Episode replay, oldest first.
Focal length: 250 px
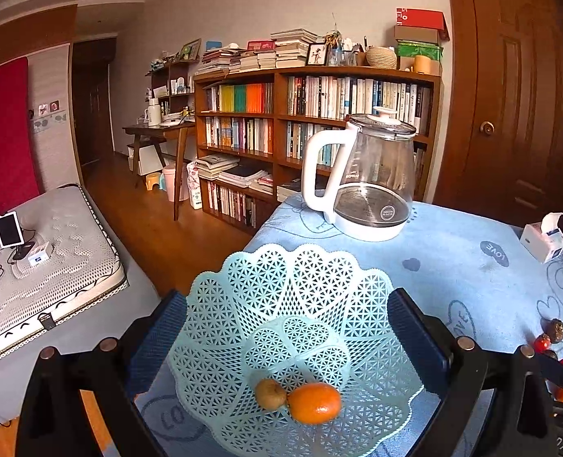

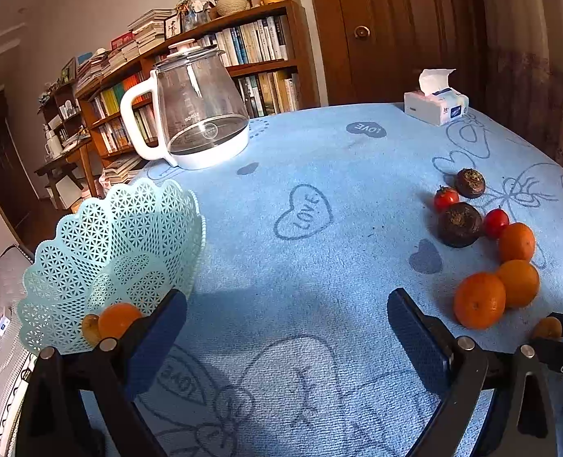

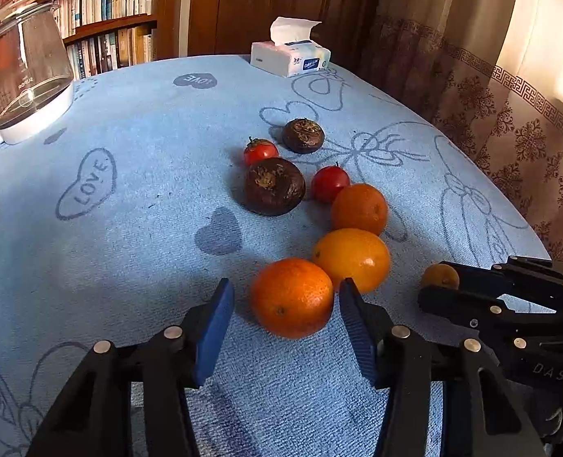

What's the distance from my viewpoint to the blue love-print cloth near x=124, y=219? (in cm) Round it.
15 centimetres

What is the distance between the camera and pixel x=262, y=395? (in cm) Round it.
10 centimetres

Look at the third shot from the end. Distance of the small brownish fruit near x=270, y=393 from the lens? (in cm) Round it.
17 centimetres

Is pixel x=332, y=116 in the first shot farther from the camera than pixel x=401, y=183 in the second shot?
yes

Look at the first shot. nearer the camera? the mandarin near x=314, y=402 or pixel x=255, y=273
the mandarin near x=314, y=402

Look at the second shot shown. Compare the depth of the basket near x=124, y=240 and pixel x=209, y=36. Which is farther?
pixel x=209, y=36

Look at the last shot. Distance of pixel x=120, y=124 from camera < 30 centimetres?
yes

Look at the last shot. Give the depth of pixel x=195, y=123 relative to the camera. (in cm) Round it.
23 centimetres

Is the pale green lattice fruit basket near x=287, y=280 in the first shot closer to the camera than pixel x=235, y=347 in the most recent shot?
no

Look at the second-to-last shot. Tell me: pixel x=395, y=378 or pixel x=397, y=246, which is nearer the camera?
pixel x=395, y=378

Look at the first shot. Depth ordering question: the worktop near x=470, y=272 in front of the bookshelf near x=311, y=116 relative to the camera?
yes

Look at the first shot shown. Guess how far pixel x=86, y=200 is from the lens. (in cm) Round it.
138 centimetres

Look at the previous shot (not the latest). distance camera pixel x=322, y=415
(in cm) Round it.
11 centimetres

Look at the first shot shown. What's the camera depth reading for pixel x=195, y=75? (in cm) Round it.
154 centimetres

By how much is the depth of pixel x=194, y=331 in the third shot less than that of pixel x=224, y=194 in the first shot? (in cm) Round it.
183 centimetres

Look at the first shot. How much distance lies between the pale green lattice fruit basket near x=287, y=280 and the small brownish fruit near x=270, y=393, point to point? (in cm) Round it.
13 centimetres

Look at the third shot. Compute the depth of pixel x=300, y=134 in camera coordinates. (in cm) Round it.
21 centimetres

